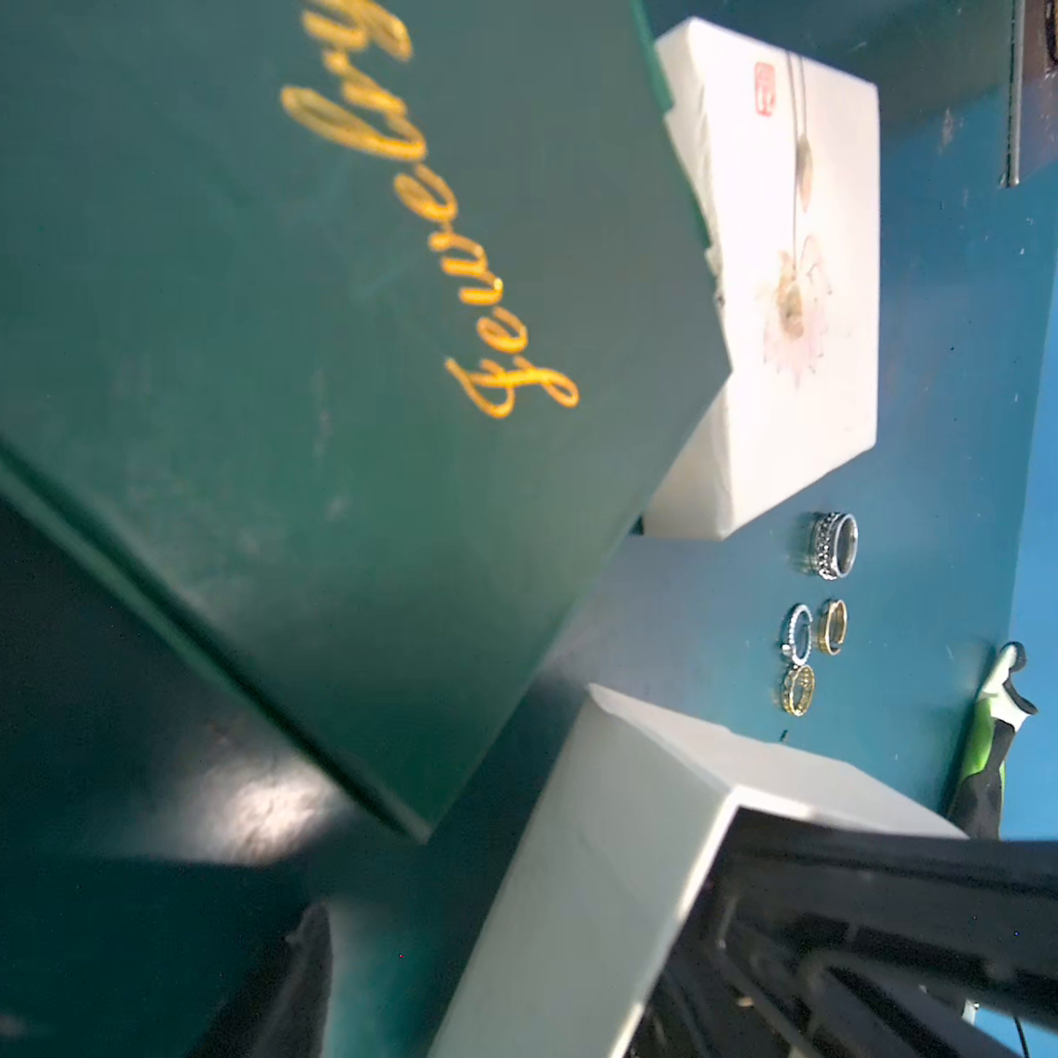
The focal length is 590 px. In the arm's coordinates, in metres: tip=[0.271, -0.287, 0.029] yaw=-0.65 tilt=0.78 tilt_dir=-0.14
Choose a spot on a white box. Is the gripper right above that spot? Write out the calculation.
White box: pixel (797, 248)
Spot straight below the gripper: (419, 844)
Offset right in the image ≈ 0.080 m
Offset up in the image ≈ 0.107 m
Image right, in the arm's axes = (cos(yaw), sin(yaw)) = (cos(-0.65), sin(-0.65)) = (0.796, -0.605)
Image up, in the arm's axes = (-sin(yaw), cos(yaw)) = (0.605, 0.796)
Move = offset right · image right + offset up · image up = 0.080 · (0.796, -0.605) + 0.107 · (0.605, 0.796) = (0.128, 0.037) m
New position = tip + move = (0.271, -0.287) + (0.128, 0.037) = (0.399, -0.250) m
Length of the move = √(0.128² + 0.037²) = 0.133 m
Lined up (within 0.02 m)? 0.133 ≥ 0.02, so no
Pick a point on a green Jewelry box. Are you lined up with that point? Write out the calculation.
Green Jewelry box: pixel (273, 277)
Spot straight below the gripper: (419, 844)
Offset right in the image ≈ -0.037 m
Offset up in the image ≈ 0.077 m
Image right, in the arm's axes = (cos(yaw), sin(yaw)) = (cos(-0.65), sin(-0.65)) = (0.796, -0.605)
Image up, in the arm's axes = (-sin(yaw), cos(yaw)) = (0.605, 0.796)
Move = offset right · image right + offset up · image up = -0.037 · (0.796, -0.605) + 0.077 · (0.605, 0.796) = (0.017, 0.084) m
New position = tip + move = (0.271, -0.287) + (0.017, 0.084) = (0.288, -0.203) m
Length of the move = √(0.017² + 0.084²) = 0.086 m
Lined up (within 0.02 m)? 0.086 ≥ 0.02, so no
